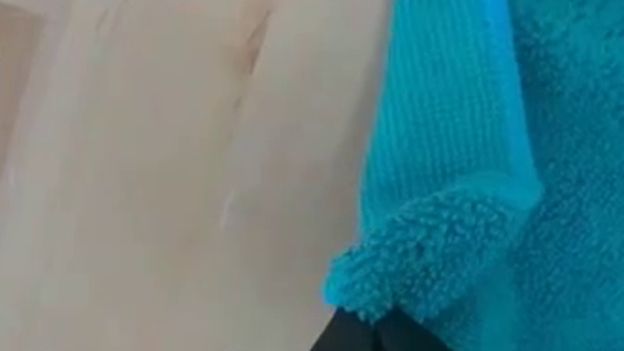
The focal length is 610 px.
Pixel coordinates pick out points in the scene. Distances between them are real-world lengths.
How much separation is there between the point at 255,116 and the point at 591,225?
88 mm

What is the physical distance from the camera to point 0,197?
0.504 feet

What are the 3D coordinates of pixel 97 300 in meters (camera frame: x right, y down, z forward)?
(-0.056, 0.033, 0.157)

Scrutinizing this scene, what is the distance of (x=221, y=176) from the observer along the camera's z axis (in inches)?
6.10

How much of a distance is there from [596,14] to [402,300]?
3.53 inches

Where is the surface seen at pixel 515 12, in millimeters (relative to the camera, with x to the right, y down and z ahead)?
(48, -38, 148)

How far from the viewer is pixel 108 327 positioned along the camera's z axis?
6.19 inches

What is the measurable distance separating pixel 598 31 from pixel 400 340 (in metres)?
0.10

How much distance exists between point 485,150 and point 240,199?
0.06 metres

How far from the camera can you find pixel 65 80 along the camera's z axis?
0.499ft

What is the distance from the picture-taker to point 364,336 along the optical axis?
0.09m

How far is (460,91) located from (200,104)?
0.205ft

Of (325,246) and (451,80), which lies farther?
(325,246)

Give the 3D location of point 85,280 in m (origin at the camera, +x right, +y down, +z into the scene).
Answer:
(-0.059, 0.027, 0.156)

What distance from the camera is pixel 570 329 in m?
0.15

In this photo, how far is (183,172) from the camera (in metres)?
0.15

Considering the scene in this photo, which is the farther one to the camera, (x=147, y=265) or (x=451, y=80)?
(x=147, y=265)

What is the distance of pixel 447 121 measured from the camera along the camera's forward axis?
0.440 ft

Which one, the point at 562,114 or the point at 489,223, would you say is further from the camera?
the point at 562,114

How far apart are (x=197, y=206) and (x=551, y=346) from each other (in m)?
0.10

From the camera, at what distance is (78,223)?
6.09 inches
